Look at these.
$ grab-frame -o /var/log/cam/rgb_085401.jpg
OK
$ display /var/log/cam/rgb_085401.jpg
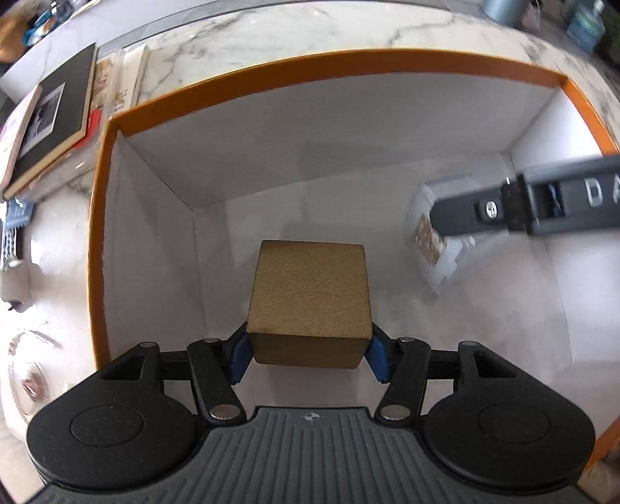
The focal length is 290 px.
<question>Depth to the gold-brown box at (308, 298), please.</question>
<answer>5.0 in</answer>
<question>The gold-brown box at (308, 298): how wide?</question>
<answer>2.1 in</answer>
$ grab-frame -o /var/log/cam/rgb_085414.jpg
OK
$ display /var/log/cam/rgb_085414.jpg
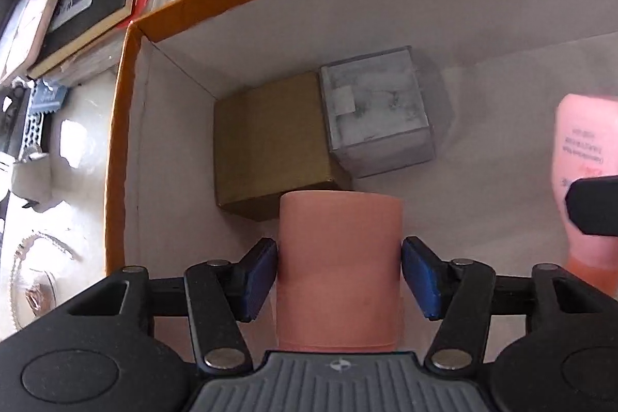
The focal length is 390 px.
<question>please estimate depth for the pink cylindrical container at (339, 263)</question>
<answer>5.2 in</answer>
